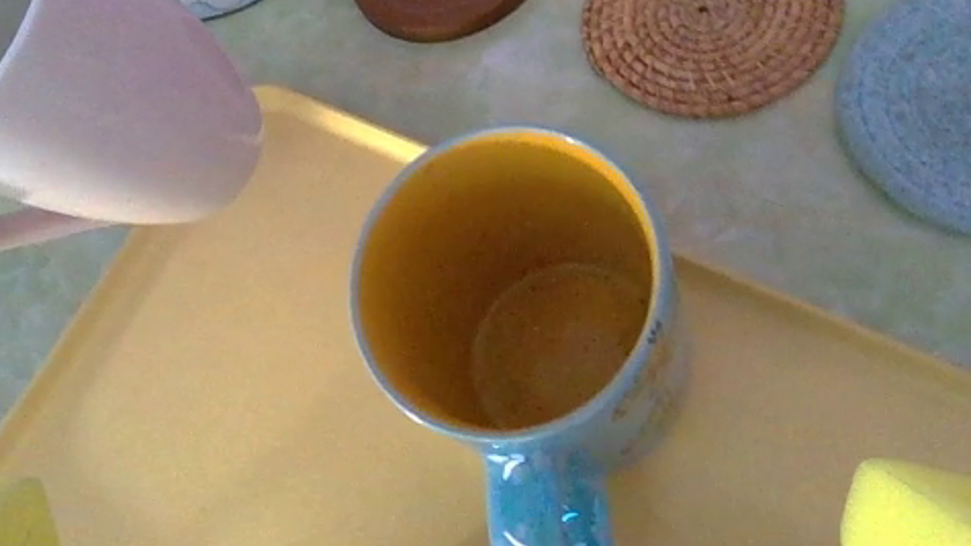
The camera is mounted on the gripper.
Suppose a hand passes sideways just in front of the lens, blocking the blue mug near x=516, y=297 later than the white mug near x=25, y=70. From which side, left or right, did it enter? Left.
If someone wrongly assumed the white mug near x=25, y=70 and the blue mug near x=516, y=297 were equally far from the camera, would they underestimate or overestimate how big the blue mug near x=516, y=297 is compared with the white mug near x=25, y=70? Underestimate.
Seen from the camera, is the motion left or right when the hand shifts sideways from where the blue mug near x=516, y=297 is to where the white mug near x=25, y=70 is? Left.
